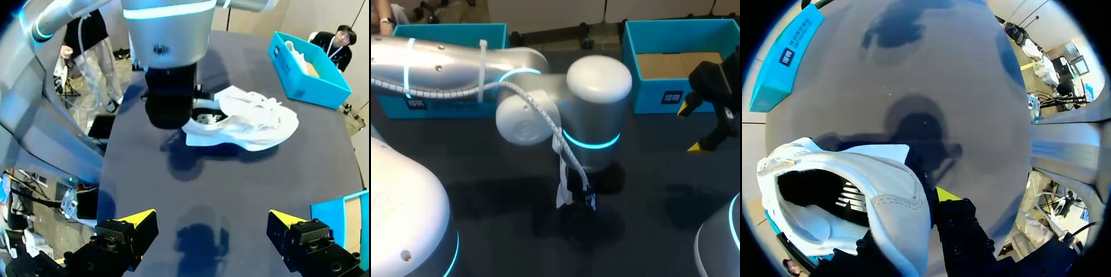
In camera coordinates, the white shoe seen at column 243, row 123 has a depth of 30 centimetres.
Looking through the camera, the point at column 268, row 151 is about 41 centimetres away.
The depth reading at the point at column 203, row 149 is 43 centimetres.
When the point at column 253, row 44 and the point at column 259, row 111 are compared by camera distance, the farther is the point at column 253, row 44.
